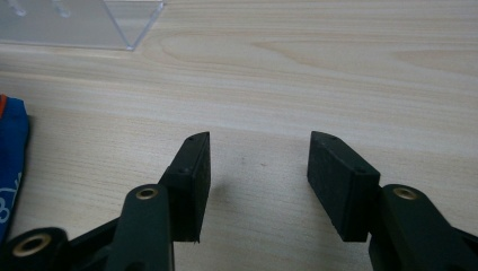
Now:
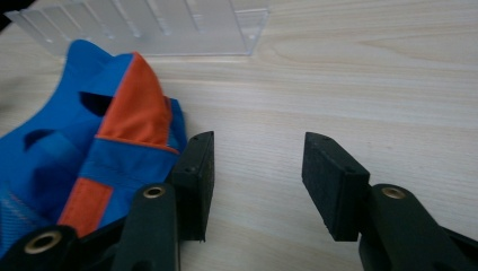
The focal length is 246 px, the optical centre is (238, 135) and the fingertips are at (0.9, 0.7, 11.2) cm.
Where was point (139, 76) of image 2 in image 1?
out of view
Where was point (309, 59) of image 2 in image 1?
[196, 58]
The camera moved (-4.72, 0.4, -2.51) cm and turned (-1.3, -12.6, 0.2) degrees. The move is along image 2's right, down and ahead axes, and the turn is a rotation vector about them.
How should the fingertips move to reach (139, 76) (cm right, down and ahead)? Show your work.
In image 1: out of view, so can't triangulate
Estimated depth ~ 14.2 cm
Right of the camera = (x - centre x) * depth / focal length = (139 - 238) * 14.2 / 246 = -5.7 cm
Down from the camera = (y - centre y) * depth / focal length = (76 - 135) * 14.2 / 246 = -3.4 cm
Offset = (right, down, depth) - fingertips = (-5.7, -3.4, 14.2) - (0.9, 0.7, 11.2) = (-6.6, -4.1, 3.0) cm
Would the fingertips close on that exact spot? no
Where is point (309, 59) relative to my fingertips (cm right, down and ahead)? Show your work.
In image 1: (196, 58)
Lens distortion: small
Corrected for the turn = (196, 58) rotated by (1.3, 12.6, -0.2) degrees = (250, 53)
Shift in x = 250 - 309 = -59 px
Pixels from centre = 250 - 238 = 12 px
Depth = (focal length * move right - pixels from centre * move ahead) / shift = (246 * (-4.72) - 12 * (-2.51)) / (-59) = (-1161.12 - (-30.12)) / (-59) = -1131 / (-59) = 19.2 cm
Right of the camera = (x - centre x) * depth / focal length = (309 - 238) * 19.2 / 246 = 5.5 cm
Down from the camera = (y - centre y) * depth / focal length = (59 - 135) * 19.2 / 246 = -5.9 cm
Offset = (right, down, depth) - fingertips = (5.5, -5.9, 19.2) - (0.9, 0.7, 11.2) = (4.6, -6.6, 8.0) cm
Would the fingertips close on that exact spot? no
